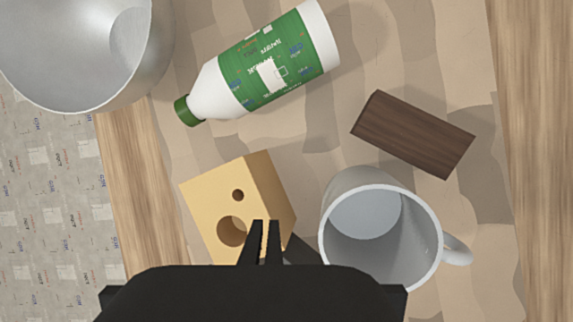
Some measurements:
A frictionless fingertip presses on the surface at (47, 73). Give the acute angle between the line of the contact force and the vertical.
69 degrees.
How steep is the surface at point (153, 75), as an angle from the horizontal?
75 degrees.
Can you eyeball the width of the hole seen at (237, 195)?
1.1 cm.
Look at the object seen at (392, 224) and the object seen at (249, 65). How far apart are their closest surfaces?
9.0 cm.
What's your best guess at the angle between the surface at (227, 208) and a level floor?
0 degrees.
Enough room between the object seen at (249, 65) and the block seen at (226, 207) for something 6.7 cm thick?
No.
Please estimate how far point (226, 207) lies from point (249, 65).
11.7 cm.
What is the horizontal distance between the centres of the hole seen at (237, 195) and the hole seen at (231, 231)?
3.2 cm.
